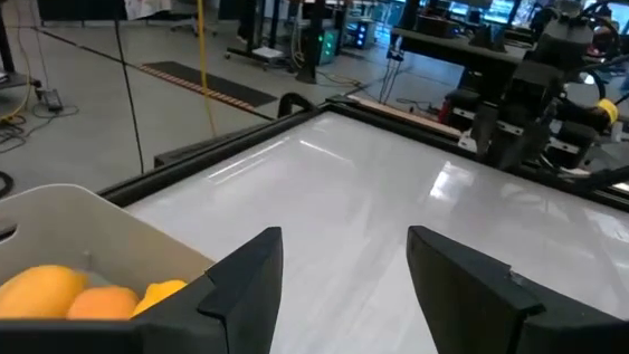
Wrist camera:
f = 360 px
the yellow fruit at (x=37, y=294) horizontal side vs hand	left
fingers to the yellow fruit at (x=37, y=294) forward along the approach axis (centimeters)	9.7
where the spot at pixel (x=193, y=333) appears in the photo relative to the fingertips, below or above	below
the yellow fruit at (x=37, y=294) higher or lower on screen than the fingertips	lower
